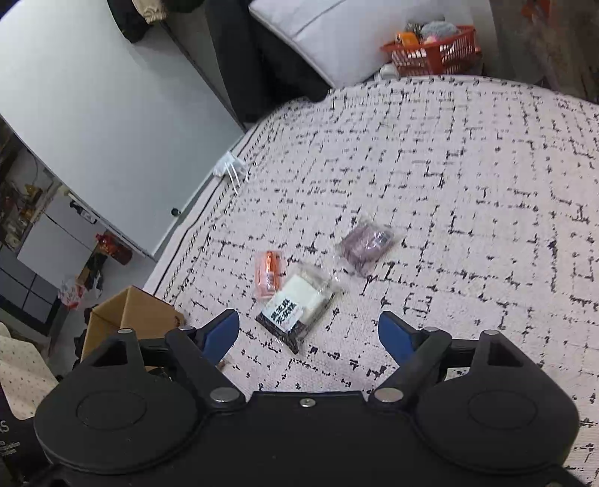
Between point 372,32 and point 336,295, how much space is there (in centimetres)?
51.4

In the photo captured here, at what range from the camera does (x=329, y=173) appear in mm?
377

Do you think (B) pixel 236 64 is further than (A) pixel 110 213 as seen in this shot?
No

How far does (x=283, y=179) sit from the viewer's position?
42.3 cm

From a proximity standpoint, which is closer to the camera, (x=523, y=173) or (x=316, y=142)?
(x=523, y=173)

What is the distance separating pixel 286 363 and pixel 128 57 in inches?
60.88

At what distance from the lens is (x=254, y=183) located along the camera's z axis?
456 mm

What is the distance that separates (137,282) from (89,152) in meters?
0.798

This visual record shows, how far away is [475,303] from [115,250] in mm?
1938

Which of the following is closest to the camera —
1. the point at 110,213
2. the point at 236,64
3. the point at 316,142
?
the point at 316,142

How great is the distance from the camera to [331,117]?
1.484ft

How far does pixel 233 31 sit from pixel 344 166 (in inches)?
15.68

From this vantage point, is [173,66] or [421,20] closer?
[421,20]

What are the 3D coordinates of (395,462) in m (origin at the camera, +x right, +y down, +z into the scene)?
(0.016, 0.038, 0.037)

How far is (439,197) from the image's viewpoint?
27.0 cm

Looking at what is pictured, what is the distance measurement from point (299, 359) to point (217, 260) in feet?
0.699

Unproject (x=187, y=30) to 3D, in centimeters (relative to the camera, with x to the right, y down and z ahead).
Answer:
(-61.1, -110.5, 101.2)

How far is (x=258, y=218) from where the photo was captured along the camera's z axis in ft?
1.318

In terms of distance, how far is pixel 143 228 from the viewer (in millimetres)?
1281

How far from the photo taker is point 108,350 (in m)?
0.068

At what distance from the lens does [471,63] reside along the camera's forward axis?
0.389 meters

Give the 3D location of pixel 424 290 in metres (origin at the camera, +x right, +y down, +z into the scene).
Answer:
(0.101, 0.037, 0.225)

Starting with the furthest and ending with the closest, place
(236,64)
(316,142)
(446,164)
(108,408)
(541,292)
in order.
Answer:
(236,64) → (316,142) → (446,164) → (541,292) → (108,408)
